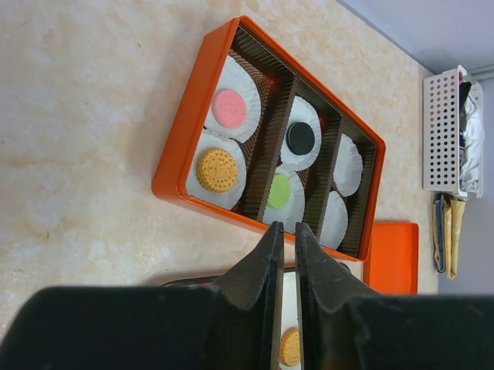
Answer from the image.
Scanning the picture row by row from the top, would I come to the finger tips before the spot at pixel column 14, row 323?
Yes.
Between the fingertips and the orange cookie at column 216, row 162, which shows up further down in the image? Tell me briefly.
In the image, the fingertips appear further down.
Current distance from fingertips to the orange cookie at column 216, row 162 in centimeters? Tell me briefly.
Approximately 23.3cm.
